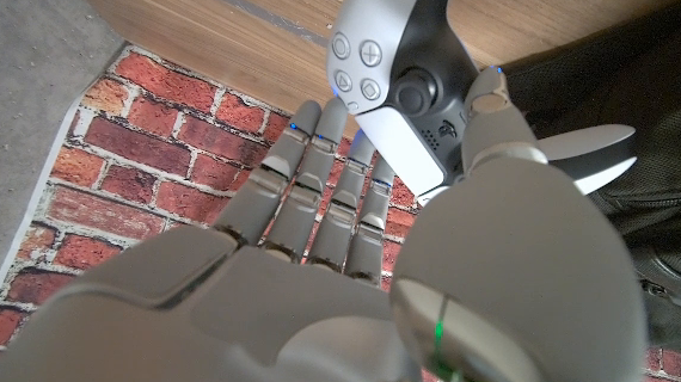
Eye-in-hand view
<question>Can you tell how far pixel column 636, row 217 is from the camera (centimetres)? Number only.</question>
<answer>18.3</answer>
<question>Estimate depth: pixel column 48, row 16. Answer in centimetres. Number only.</question>
<answer>43.5</answer>
<question>Looking at this photo, what's the depth of pixel column 196, row 195 (centimetres)? Number only.</question>
<answer>58.0</answer>
<question>Tell me the distance between the camera and pixel column 636, row 265. Answer in centimetres. Number only.</question>
<answer>18.4</answer>
<question>quick q: pixel column 631, row 116 farther from cam than pixel column 219, row 32? Return a boolean.</question>
<answer>False</answer>
<question>how far between pixel column 48, row 16 and pixel column 631, row 116
Answer in centimetres. Number only.</question>
<answer>71.2</answer>
